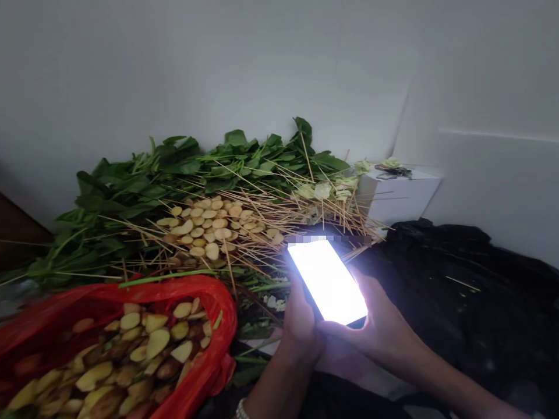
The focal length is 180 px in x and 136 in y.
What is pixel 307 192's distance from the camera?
56.3 centimetres

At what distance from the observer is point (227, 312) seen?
28.1 centimetres

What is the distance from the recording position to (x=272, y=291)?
365 mm

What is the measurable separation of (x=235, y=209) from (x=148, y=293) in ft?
0.813

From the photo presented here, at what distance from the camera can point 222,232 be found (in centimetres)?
40.6

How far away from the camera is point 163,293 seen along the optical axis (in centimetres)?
31.5

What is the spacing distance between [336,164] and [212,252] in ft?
1.526

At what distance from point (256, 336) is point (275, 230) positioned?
25.2cm

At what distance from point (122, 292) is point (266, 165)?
1.451 feet

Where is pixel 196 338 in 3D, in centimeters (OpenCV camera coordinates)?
(-12.4, 26.0, 28.7)

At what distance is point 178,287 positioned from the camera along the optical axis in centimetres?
31.5

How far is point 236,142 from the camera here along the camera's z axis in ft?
1.774

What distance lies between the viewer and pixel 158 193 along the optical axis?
0.475m

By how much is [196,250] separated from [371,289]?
12.96 inches

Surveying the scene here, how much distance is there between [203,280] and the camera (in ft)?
1.091

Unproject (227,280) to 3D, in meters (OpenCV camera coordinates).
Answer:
(-0.101, 0.187, 0.372)

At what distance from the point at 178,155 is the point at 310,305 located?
1.636 feet

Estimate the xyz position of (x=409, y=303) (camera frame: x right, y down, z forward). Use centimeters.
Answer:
(24.7, 23.5, 31.1)
